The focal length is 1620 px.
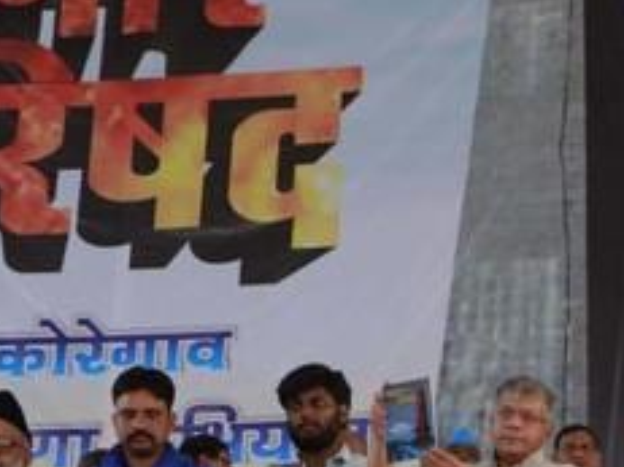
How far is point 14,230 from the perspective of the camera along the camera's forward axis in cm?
774

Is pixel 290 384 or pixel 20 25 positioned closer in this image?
pixel 290 384

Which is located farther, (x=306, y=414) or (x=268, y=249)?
(x=268, y=249)

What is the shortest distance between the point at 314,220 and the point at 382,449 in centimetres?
361

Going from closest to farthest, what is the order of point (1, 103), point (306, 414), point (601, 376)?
point (306, 414), point (601, 376), point (1, 103)

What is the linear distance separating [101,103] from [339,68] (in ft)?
3.78

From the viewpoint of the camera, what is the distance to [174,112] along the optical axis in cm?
776

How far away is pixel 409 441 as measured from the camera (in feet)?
12.7

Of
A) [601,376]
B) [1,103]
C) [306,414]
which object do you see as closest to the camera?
[306,414]

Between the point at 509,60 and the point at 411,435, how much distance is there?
3699 millimetres

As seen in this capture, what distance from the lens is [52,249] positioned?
7.67 m

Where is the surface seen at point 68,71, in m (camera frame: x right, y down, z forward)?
(-1.14, -0.77, 7.97)

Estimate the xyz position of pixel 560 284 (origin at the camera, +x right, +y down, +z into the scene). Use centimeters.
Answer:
(104, 21, 676)

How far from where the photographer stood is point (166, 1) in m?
7.97

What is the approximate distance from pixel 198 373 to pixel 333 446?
3078 millimetres

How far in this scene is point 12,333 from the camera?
757 centimetres

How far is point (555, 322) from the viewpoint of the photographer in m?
6.71

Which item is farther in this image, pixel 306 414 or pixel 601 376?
pixel 601 376

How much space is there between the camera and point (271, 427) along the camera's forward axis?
7083 millimetres

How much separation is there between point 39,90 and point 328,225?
162cm

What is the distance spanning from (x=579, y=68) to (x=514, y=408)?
3568mm

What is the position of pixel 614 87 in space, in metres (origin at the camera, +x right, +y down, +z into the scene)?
(1.33, -0.65, 7.07)
